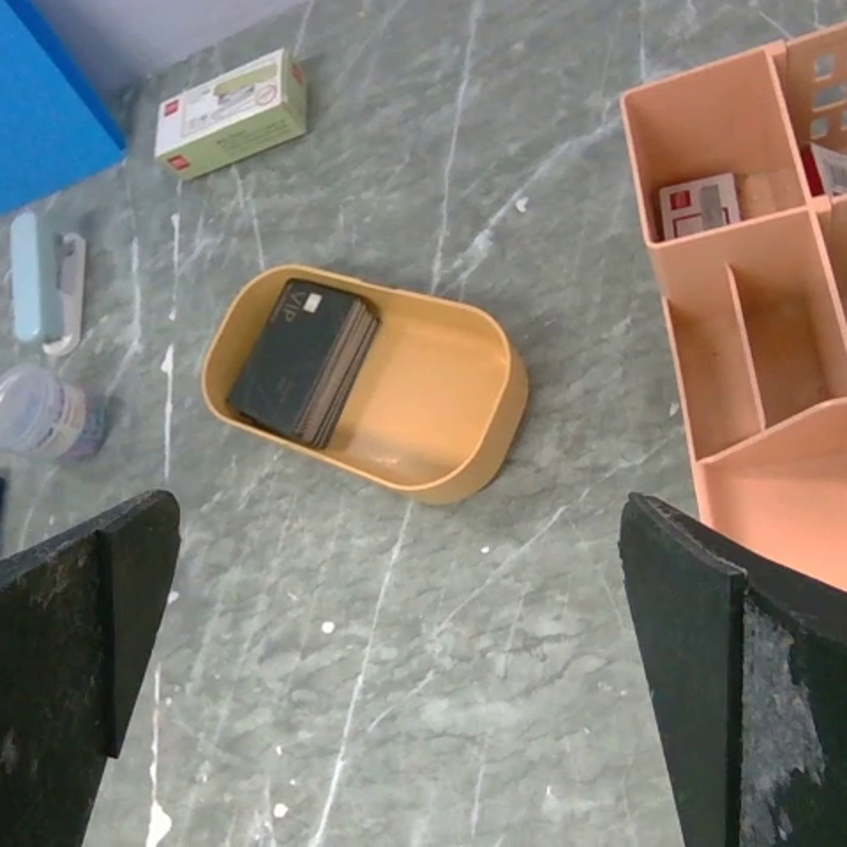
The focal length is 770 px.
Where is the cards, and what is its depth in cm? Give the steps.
Position in the image: (306, 357)
Edges: (272, 431), (335, 289)
Apparent size = sqrt((335 - 272)^2 + (431 - 289)^2) = 155 px
Actual size: about 9.0 cm
Distance = focal length * actual size / apparent size = 770 * 9.0 / 155 = 44.7 cm
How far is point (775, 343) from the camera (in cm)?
35.1
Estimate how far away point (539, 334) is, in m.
0.423
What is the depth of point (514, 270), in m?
0.442
